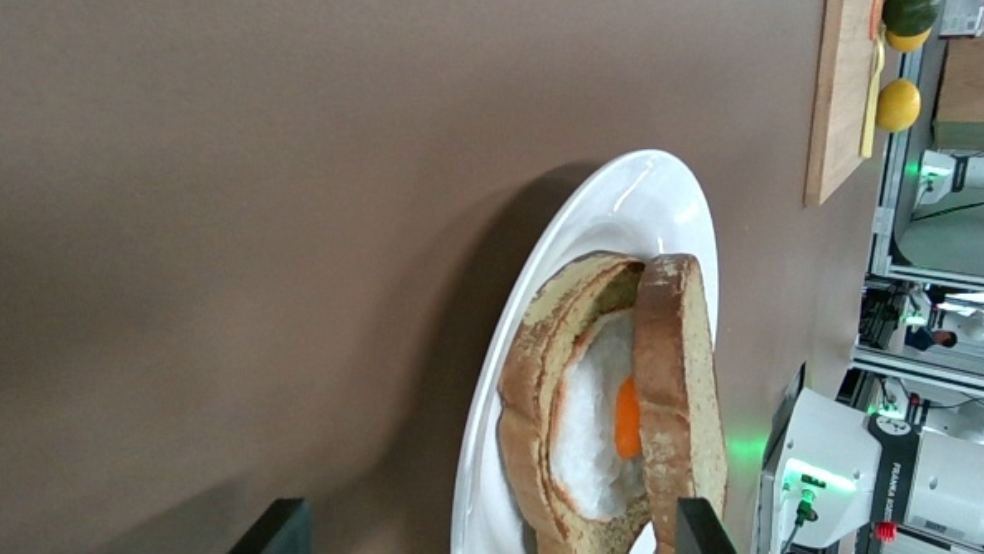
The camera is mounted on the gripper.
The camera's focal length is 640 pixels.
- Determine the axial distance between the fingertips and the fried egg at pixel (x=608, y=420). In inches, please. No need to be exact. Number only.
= 4
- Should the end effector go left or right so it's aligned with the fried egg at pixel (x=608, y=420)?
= right
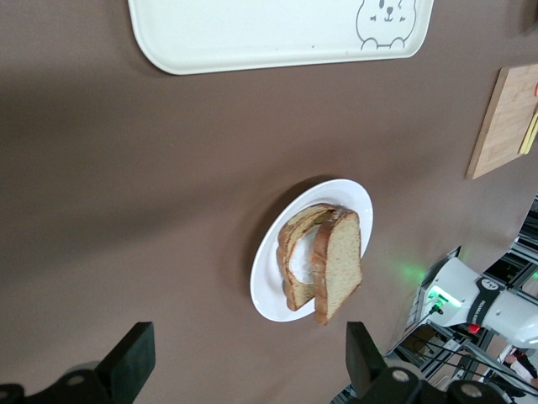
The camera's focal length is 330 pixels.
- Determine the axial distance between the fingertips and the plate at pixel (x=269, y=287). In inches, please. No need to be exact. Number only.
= 11
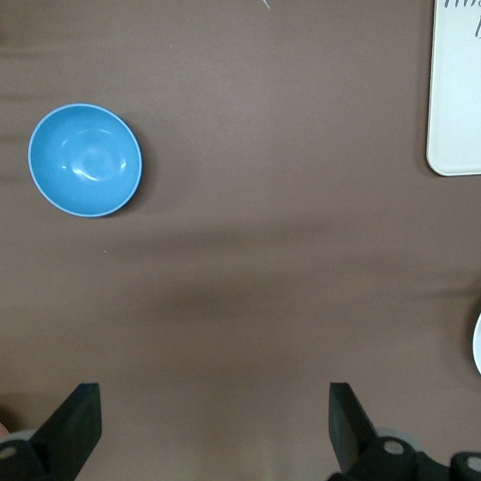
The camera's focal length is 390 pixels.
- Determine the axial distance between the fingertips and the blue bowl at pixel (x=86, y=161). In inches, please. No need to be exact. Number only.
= 14
